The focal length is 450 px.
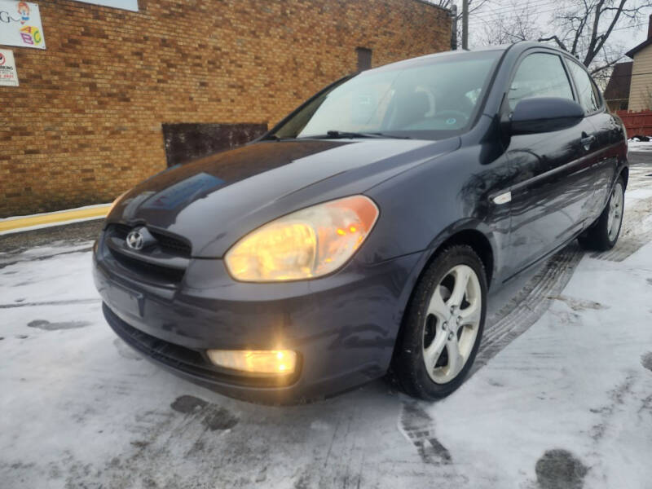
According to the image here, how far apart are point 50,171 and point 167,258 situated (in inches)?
253

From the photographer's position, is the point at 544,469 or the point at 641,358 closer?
the point at 544,469

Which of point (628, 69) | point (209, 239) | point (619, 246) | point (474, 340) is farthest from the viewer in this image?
point (628, 69)

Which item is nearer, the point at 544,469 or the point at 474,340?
the point at 544,469

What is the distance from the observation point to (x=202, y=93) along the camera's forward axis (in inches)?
325

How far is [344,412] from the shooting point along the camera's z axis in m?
1.78

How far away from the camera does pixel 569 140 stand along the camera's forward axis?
262 centimetres

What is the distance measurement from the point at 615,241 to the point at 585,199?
134 cm

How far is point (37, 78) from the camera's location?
6.43 metres

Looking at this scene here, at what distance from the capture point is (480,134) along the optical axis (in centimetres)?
197

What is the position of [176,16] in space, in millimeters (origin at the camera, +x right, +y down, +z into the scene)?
(-2575, -3922, 7672)

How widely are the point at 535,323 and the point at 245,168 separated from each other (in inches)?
69.8

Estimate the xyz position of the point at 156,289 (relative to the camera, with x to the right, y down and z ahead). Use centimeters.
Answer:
(-57, 15, 150)

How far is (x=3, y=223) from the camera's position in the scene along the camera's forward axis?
588 cm

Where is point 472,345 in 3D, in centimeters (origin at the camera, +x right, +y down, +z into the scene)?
(64, 44, 195)

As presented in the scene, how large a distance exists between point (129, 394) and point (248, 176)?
1.08 metres

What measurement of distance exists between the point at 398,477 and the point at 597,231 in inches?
118

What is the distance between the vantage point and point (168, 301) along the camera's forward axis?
1454mm

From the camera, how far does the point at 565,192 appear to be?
8.34ft

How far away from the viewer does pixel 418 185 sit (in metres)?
1.61

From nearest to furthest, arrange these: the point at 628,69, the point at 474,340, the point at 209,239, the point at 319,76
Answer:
the point at 209,239 → the point at 474,340 → the point at 319,76 → the point at 628,69

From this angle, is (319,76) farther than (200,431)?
Yes

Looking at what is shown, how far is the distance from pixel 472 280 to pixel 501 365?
0.47 meters
